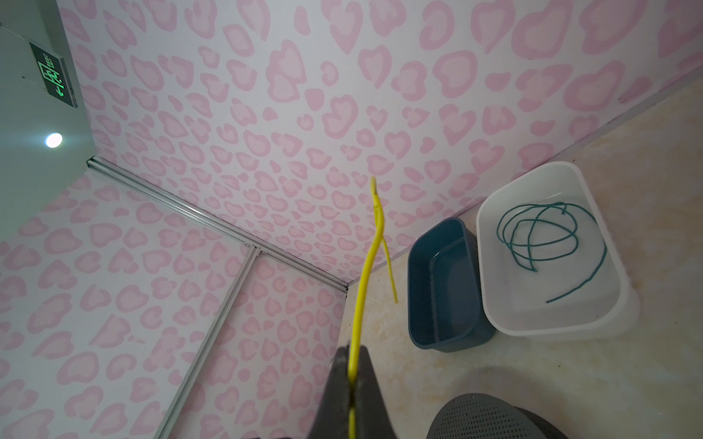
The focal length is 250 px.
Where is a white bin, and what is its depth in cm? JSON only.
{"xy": [570, 330], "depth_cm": 27.5}
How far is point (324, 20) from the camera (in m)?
0.41
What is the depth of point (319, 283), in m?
1.02
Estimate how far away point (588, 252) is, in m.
0.34
